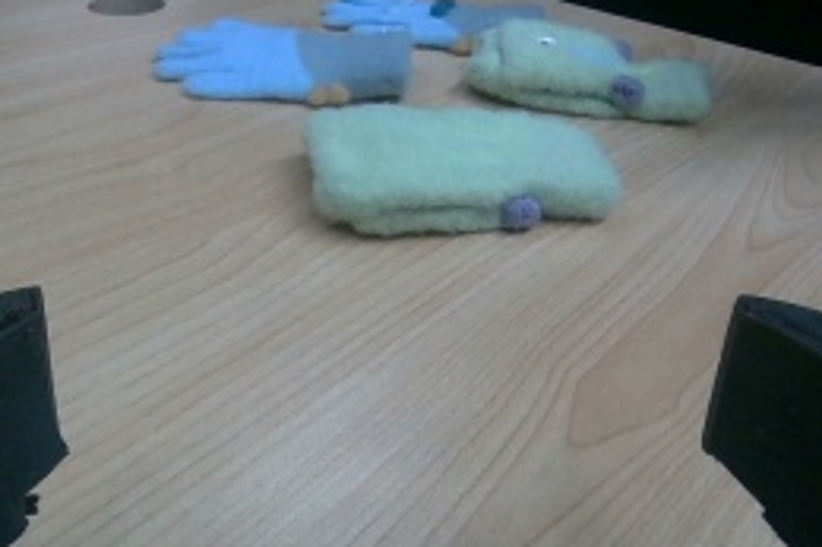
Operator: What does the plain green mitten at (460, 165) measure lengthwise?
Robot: 10.7 cm
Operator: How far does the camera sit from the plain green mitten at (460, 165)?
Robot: 23.9 cm
